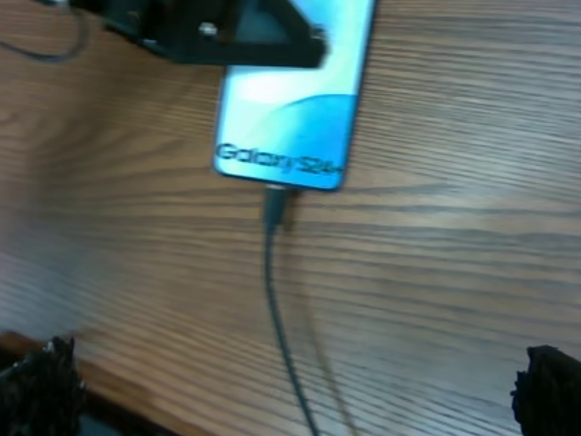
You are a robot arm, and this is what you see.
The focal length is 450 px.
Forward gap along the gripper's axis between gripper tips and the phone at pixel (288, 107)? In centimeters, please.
18.7 cm
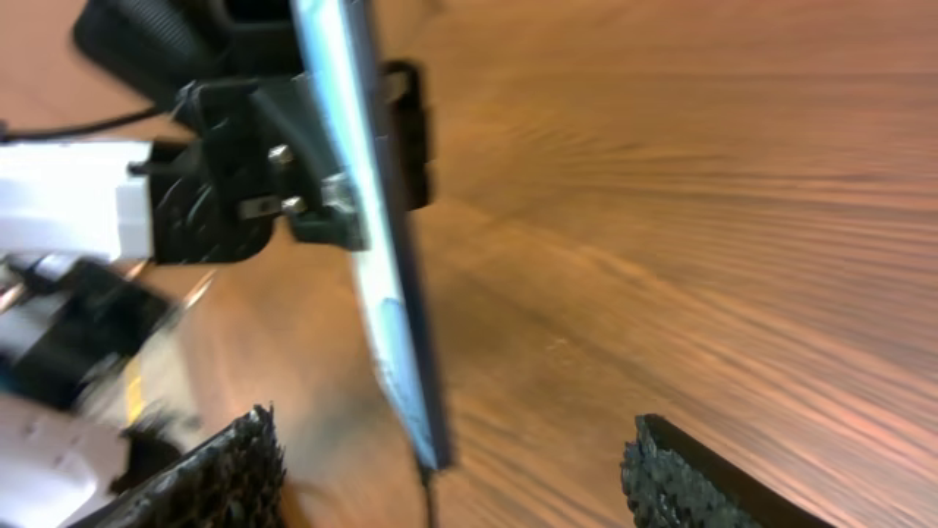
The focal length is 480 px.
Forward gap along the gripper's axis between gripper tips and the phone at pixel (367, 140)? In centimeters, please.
4.6 cm
